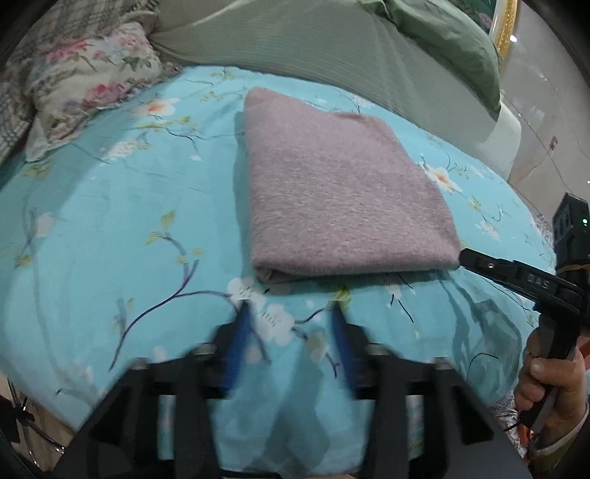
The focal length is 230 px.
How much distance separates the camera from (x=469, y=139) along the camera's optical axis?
1.867 feet

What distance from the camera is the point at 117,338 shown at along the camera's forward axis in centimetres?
9.8

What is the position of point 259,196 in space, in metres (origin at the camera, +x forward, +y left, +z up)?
(0.165, 0.022, 0.037)

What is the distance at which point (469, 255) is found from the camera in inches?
6.90

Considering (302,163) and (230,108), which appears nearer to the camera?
(302,163)

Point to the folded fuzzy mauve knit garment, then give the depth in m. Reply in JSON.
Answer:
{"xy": [343, 191], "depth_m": 0.187}

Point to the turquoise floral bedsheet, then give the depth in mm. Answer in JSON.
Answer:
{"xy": [111, 221], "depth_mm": 147}

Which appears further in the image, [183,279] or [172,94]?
[172,94]

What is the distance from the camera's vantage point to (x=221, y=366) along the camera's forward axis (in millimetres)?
74

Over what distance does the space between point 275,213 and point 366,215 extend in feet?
0.26

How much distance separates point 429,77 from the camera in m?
0.44

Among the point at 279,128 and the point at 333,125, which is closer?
the point at 279,128

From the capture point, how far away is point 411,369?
0.222 feet

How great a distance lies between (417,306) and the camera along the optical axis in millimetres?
171

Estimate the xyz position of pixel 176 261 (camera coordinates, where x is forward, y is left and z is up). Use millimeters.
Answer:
(144, 78, -10)

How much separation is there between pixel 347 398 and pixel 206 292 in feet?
0.36

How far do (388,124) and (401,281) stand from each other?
0.47 m

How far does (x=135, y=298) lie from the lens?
118 mm
